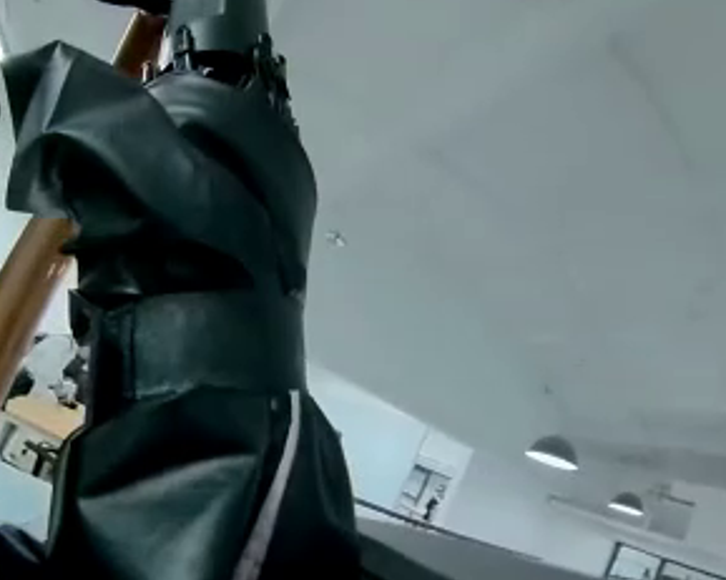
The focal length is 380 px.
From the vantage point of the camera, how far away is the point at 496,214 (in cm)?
313.6

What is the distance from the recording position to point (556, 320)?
12.402ft

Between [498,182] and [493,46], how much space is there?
1051 millimetres

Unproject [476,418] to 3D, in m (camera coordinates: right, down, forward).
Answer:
(1.518, 1.601, 5.035)

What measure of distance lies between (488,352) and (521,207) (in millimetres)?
1917

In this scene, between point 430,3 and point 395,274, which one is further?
point 395,274

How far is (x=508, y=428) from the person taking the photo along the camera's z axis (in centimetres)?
523.5

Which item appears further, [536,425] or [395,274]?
[536,425]

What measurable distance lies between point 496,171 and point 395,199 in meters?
0.880

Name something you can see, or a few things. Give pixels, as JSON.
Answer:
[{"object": "folded black umbrella", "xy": [179, 305]}]

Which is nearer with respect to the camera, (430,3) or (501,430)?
(430,3)

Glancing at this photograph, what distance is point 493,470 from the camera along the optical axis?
6.030 meters

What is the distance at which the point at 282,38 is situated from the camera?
2.101 m

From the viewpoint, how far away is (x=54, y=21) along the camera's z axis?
183.9 cm

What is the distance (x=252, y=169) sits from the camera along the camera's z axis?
0.108 m

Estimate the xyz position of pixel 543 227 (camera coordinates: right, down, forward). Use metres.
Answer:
(1.406, -0.478, 3.070)

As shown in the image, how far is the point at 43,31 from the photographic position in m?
1.902

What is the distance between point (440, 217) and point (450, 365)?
1908mm
